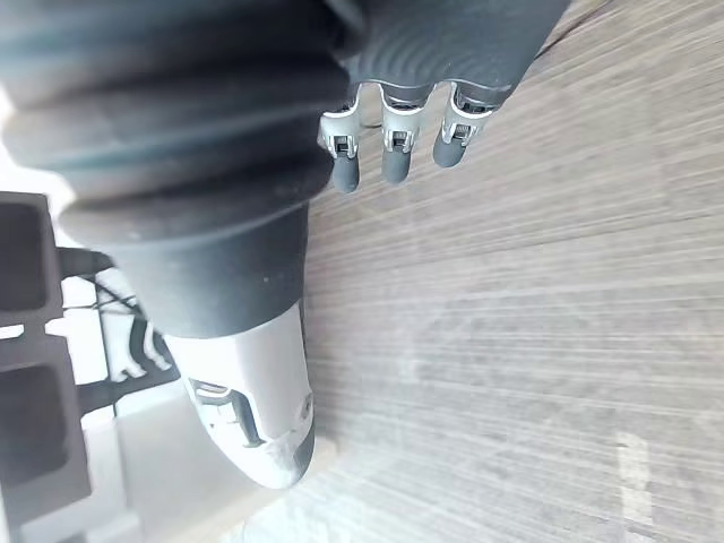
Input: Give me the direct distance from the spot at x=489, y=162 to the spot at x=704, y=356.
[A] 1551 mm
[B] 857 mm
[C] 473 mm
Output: [C] 473 mm
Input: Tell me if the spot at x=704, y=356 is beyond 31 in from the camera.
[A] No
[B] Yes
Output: [A] No
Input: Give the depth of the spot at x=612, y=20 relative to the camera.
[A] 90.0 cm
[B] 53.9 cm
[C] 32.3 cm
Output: [B] 53.9 cm
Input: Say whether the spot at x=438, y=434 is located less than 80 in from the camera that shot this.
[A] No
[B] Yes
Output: [B] Yes
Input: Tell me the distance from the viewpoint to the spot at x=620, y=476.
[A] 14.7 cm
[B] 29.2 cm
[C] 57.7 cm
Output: [C] 57.7 cm
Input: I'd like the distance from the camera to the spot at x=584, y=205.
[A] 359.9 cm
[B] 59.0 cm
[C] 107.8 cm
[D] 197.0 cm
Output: [B] 59.0 cm
